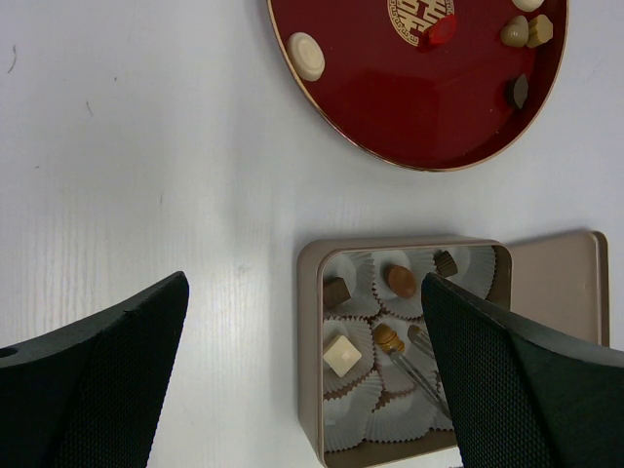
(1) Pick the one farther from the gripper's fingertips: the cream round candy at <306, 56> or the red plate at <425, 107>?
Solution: red plate
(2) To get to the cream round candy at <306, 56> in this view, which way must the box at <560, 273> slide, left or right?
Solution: left
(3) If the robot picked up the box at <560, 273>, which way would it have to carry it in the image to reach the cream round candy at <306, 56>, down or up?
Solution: up
